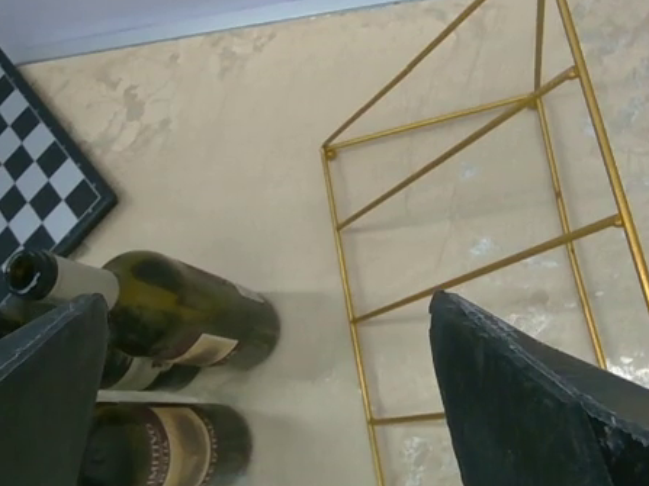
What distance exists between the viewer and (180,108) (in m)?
0.68

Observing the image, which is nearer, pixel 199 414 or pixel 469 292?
pixel 199 414

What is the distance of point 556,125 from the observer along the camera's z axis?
554 mm

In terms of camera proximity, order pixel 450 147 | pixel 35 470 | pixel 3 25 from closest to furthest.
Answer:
pixel 35 470, pixel 450 147, pixel 3 25

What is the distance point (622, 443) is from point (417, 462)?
0.48 metres

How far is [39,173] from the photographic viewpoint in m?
0.70

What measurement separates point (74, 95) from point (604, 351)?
0.62 meters

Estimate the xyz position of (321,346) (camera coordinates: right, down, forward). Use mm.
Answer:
(-4, 92, 572)

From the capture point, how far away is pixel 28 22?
74.0cm

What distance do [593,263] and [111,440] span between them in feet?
1.27

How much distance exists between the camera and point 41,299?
1.086ft

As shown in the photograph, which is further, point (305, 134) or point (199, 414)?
point (305, 134)

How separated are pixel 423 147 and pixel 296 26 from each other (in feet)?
0.65

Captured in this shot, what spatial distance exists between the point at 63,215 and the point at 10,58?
0.27m

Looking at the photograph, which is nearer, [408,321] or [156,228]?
[408,321]

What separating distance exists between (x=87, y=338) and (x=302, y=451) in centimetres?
46.0

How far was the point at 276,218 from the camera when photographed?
2.020 ft

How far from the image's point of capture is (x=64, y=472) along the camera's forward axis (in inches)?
4.41

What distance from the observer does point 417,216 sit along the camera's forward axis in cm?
57.3

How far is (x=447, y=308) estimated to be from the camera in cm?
14.0

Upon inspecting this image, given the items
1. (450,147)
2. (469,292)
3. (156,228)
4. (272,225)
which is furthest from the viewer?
(156,228)

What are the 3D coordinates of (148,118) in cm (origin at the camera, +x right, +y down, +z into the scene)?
(-19.9, -14.1, 69.3)

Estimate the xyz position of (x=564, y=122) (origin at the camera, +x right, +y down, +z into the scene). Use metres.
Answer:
(0.202, -0.103, 0.552)
